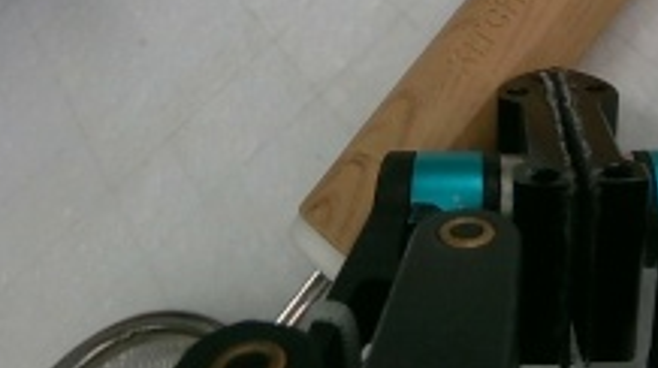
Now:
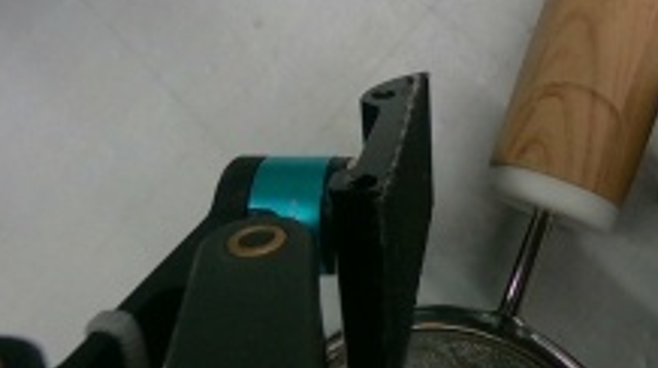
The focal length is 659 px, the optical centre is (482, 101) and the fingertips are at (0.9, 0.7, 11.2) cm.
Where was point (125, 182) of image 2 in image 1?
[13, 169]
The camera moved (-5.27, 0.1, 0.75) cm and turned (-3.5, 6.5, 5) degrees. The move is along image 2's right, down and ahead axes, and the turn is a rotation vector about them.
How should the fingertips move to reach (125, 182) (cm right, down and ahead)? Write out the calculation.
Same point in image 1: (13, 169)
Lens distortion: small
Without the rotation = (13, 169) rotated by (3.5, -6.5, -5) degrees = (-99, 181)
Parallax in x = -99 - 125 = -224 px
Pixels from centre = -99 - 482 = -581 px
Depth = (focal length · move right - pixels from centre · move ahead) / parallax = (659 · (-5.27) - (-581) · 0.75) / (-224) = (-3472.93 - (-435.75)) / (-224) = -3037.18 / (-224) = 13.6 cm
Right of the camera = (x - centre x) · depth / focal length = (125 - 482) · 13.6 / 659 = -7.4 cm
Down from the camera = (y - centre y) · depth / focal length = (182 - 101) · 13.6 / 659 = 1.7 cm
From the fingertips = (right, down, depth) - fingertips = (-7.4, 1.7, 13.6) - (0.9, 0.7, 11.2) = (-8.3, 1.0, 2.4) cm
Would the fingertips close on that exact spot? no
